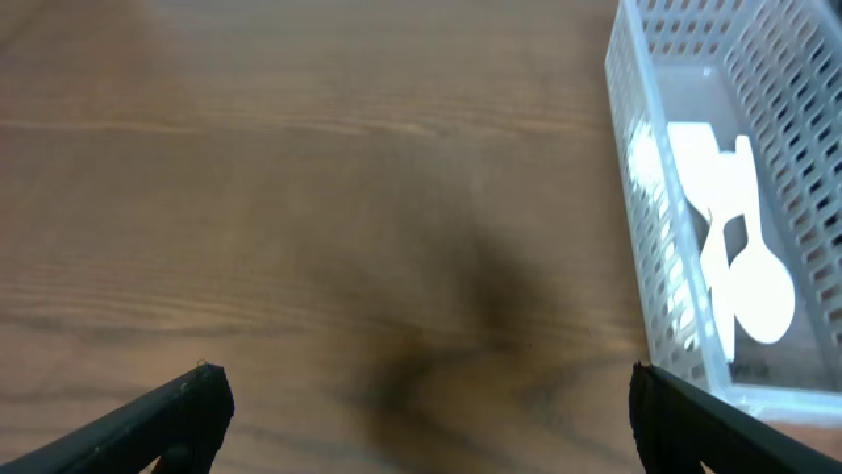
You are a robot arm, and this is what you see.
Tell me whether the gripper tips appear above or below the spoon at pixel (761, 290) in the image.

below

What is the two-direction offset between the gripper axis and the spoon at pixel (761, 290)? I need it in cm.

22.0 centimetres to the right; 8.0 centimetres down

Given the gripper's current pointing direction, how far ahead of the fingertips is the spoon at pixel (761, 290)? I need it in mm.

163 millimetres

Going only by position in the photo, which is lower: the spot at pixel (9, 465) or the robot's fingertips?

the spot at pixel (9, 465)

